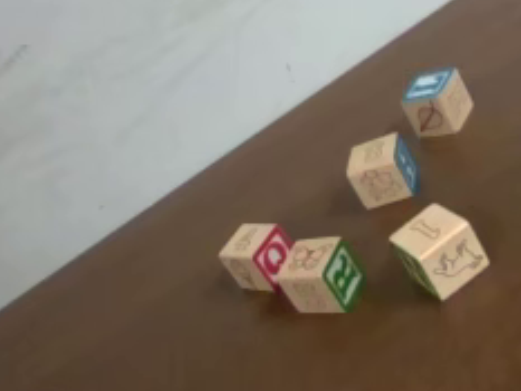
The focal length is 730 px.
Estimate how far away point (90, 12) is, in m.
0.571
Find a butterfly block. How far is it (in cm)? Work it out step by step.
Position in the image: (434, 240)
Endpoints: (416, 218), (464, 282)
Size in pixels = √((464 − 416)² + (282 − 218)²) = 80 px
Actual size ≈ 3.8 cm
Depth = focal length × actual size / size in pixels = 730 × 3.8 / 80 = 34.7 cm
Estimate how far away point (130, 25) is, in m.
0.581
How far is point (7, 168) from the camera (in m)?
0.603
